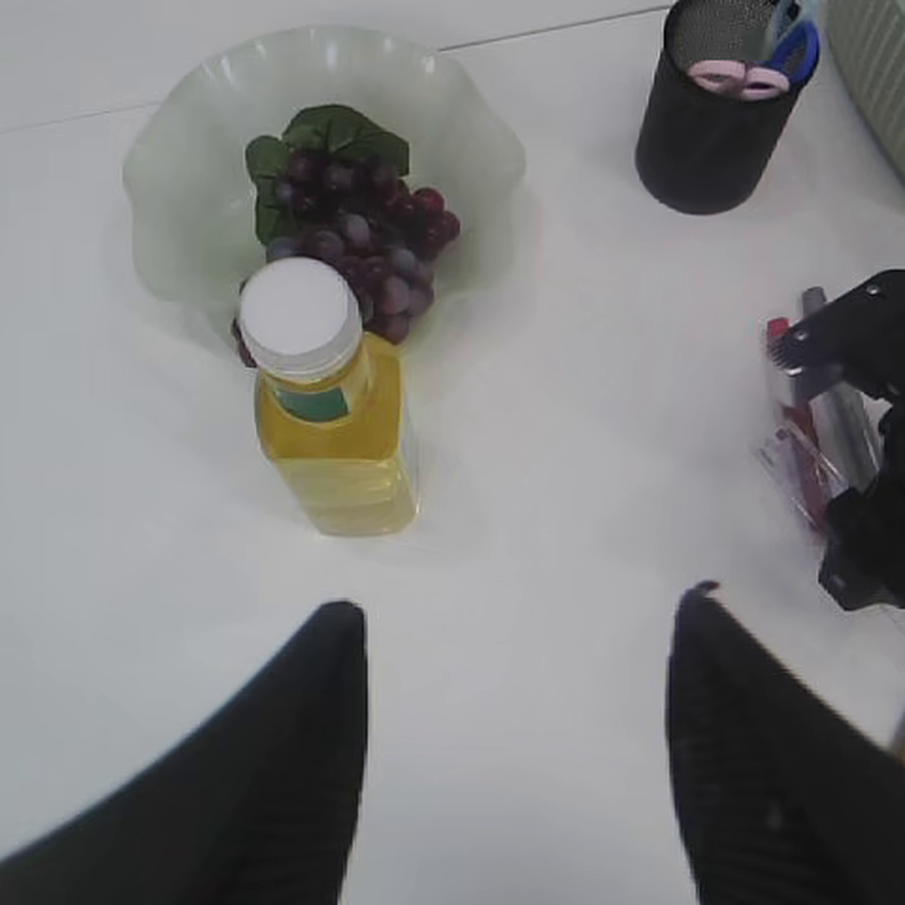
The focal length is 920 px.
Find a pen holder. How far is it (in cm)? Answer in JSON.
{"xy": [707, 134], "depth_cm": 50.3}
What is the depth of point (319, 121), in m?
0.511
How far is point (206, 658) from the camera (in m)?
0.470
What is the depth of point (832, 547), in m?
0.433
